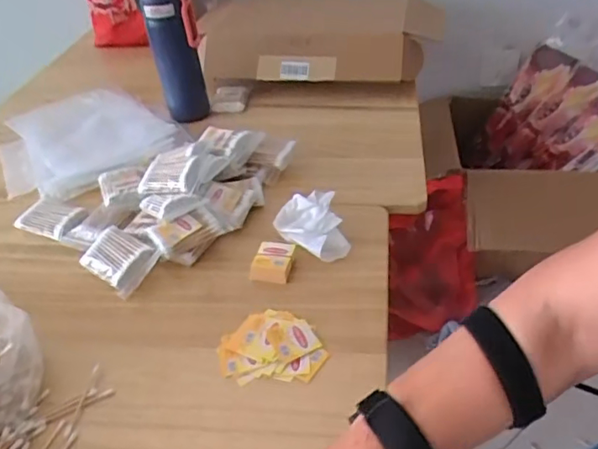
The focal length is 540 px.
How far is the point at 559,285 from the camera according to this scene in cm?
30.9

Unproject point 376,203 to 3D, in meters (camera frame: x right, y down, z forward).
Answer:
(0.100, -0.026, 0.697)

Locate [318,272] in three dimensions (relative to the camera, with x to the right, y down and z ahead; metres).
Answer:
(0.022, 0.053, 0.605)

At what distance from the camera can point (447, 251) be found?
3.813 feet

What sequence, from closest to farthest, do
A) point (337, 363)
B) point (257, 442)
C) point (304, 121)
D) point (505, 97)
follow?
1. point (257, 442)
2. point (337, 363)
3. point (304, 121)
4. point (505, 97)

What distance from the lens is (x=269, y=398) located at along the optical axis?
48.4cm

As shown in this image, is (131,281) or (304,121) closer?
(131,281)

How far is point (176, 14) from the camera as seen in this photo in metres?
0.811

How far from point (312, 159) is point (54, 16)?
0.816 meters

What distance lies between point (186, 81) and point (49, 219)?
330 mm

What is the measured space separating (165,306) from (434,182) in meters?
0.663

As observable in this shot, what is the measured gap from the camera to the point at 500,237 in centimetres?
105.5

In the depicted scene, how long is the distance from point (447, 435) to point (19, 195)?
67.5 cm

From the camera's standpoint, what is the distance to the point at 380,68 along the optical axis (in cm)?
92.8

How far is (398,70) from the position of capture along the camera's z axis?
0.960 meters

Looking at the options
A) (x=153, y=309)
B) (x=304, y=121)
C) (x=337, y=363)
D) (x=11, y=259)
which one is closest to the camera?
(x=337, y=363)

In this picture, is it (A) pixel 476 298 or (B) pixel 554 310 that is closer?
(B) pixel 554 310

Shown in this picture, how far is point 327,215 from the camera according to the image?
2.093ft

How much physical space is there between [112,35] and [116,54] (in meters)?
0.051

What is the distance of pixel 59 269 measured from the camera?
64.3 centimetres

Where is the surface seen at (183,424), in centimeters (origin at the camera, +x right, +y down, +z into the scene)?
(-10.0, 17.2, 47.4)

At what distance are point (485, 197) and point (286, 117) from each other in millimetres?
429

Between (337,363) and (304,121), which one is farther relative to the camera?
(304,121)
